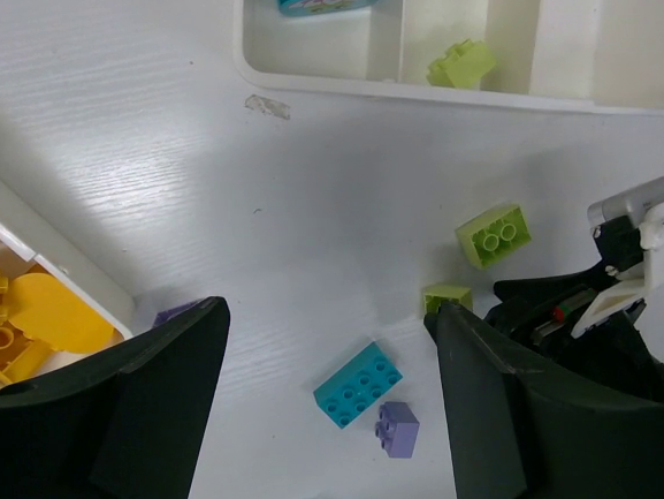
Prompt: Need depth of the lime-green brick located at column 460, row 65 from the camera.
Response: About 292 mm.

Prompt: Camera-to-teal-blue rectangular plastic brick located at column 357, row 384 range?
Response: About 343 mm.

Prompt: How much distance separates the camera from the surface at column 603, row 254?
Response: About 219 mm.

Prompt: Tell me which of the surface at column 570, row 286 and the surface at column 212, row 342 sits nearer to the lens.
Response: The surface at column 212, row 342.

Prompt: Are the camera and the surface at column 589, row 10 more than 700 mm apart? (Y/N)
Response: N.

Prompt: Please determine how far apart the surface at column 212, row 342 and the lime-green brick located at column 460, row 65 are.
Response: About 246 mm.

